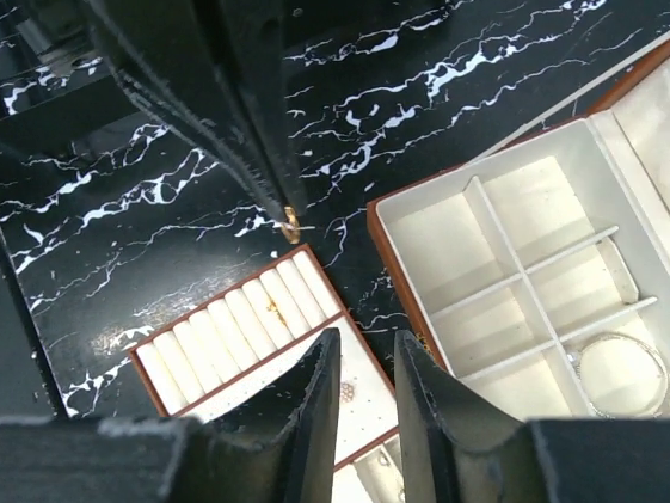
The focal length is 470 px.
**Question:** When the marble seen at (125, 234) is dragged toward the photo's centre, which side of it leads, right or left?
**Answer:** Right

**Question:** Should the gripper head left in the camera's view if it wants to get sideways closer to the marble seen at (125, 234)?
**Answer:** Yes

**Question:** If the box seen at (566, 270) were pushed a little toward the right edge of the frame, would it get farther from the centre?
**Answer:** Yes

